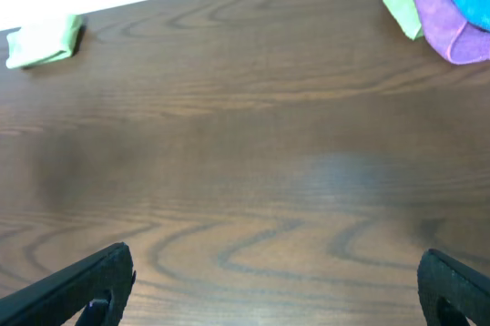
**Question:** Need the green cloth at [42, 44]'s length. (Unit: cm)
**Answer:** It's 15.5 centimeters long.

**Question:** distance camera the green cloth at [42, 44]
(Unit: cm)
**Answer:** Roughly 62.7 centimeters from the viewpoint.

